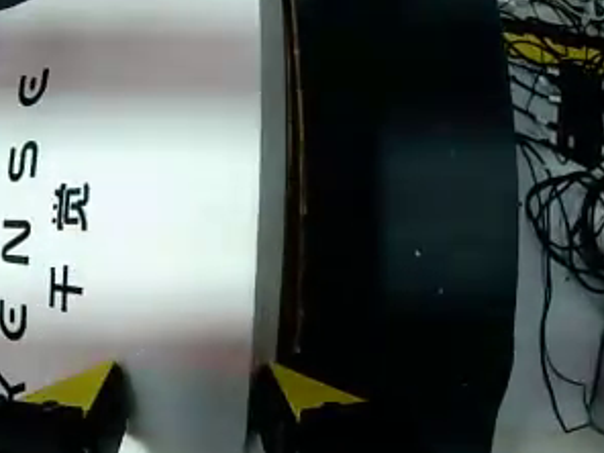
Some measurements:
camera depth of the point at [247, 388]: 3.8 in.
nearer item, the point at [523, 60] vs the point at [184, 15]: The point at [184, 15].
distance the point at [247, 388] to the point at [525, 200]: 34.7 in.
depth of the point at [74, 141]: 4.3 in.
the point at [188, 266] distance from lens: 3.9 in.
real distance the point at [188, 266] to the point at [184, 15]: 2.7 in.
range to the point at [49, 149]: 4.3 in.
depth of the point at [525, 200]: 32.5 in.
